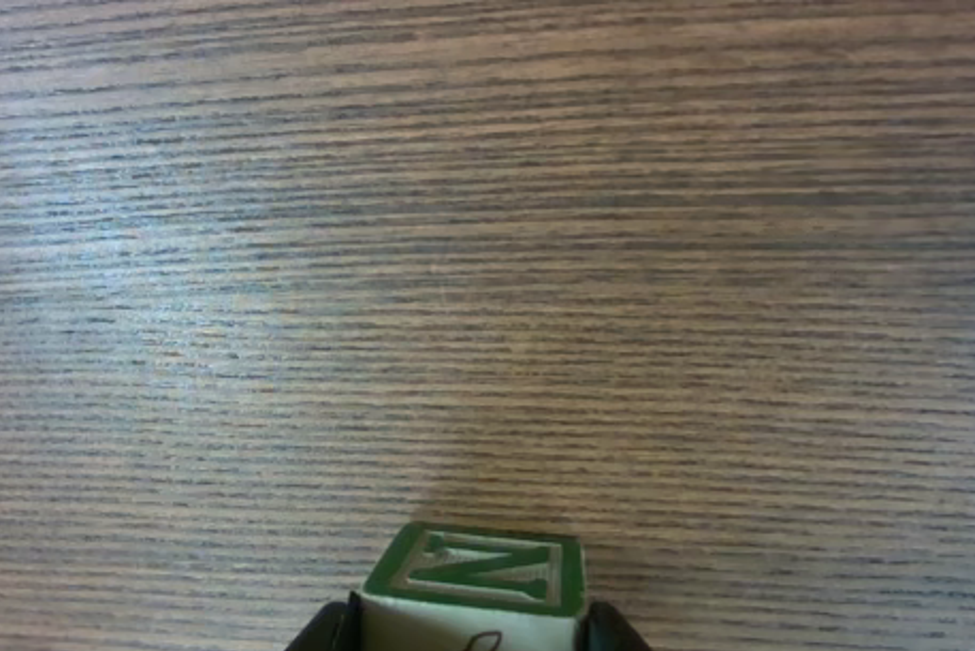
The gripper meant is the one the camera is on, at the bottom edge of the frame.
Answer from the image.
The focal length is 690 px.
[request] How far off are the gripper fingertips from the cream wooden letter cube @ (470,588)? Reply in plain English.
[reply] Measured from the fingertips, the cream wooden letter cube @ (470,588) is 0.008 meters away.
